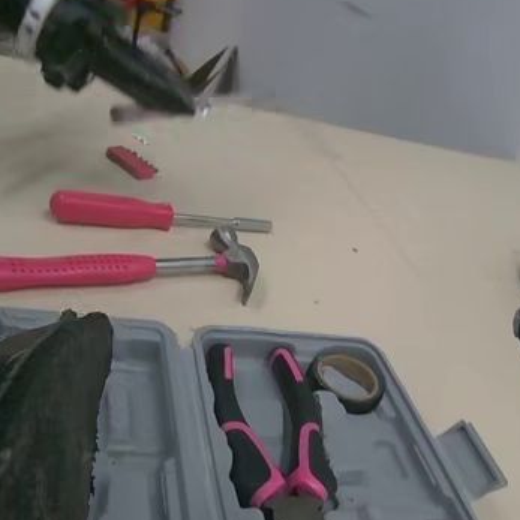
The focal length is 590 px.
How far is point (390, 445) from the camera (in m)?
0.313
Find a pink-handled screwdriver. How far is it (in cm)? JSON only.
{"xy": [74, 206], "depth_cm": 41.8}
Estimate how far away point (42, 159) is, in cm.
49.9
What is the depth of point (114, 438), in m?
0.266
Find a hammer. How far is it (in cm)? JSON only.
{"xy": [3, 273], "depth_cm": 34.3}
